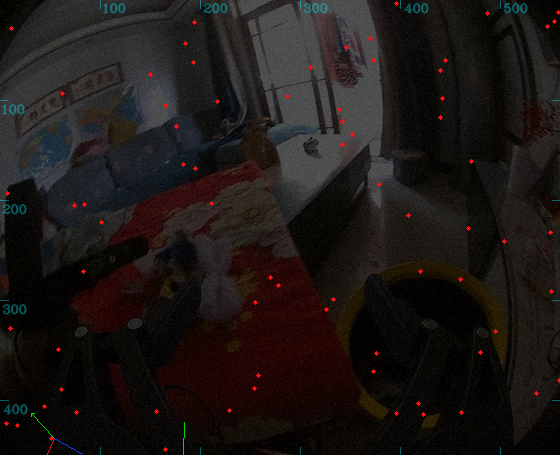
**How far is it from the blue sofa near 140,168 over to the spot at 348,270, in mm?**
~2548 millimetres.

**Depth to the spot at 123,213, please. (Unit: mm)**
~603 millimetres.

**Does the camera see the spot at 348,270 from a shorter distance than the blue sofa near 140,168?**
Yes.

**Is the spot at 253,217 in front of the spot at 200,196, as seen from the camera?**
Yes.

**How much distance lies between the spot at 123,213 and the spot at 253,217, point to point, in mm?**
~524 millimetres.

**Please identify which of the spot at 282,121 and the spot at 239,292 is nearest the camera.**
The spot at 239,292.

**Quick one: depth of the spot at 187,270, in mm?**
~306 millimetres.

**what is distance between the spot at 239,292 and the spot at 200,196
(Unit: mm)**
~418 millimetres.

